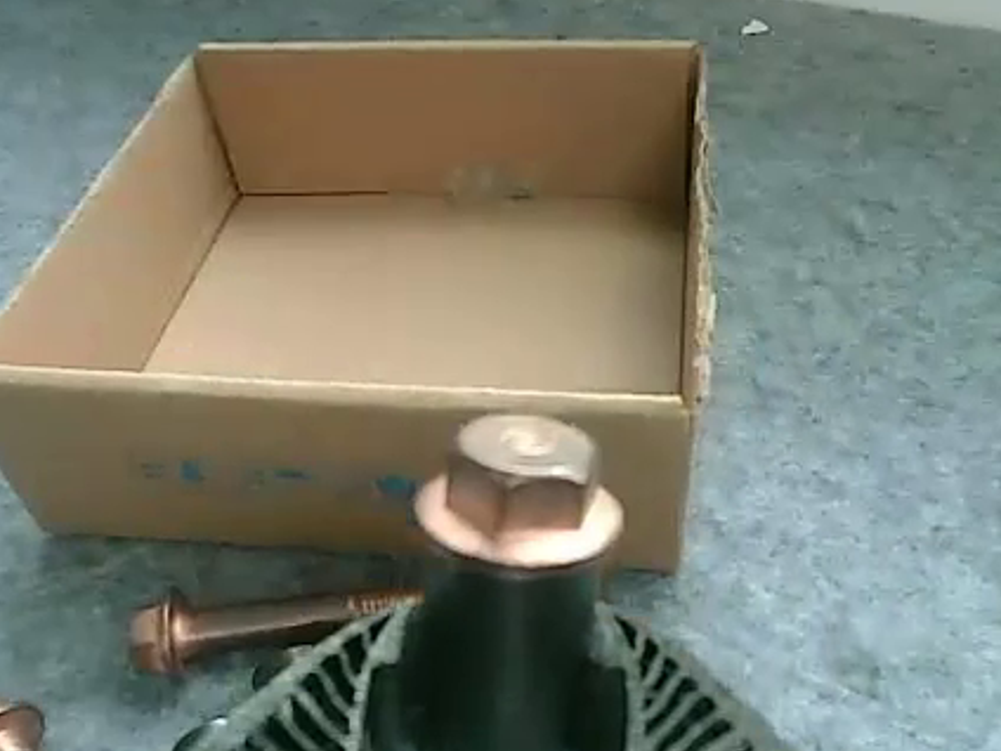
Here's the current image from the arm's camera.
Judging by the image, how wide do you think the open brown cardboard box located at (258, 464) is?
About 6.3 inches.
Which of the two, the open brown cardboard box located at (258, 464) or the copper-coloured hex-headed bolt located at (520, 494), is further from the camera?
The open brown cardboard box.
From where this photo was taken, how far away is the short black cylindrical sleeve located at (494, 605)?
About 4.1 inches.
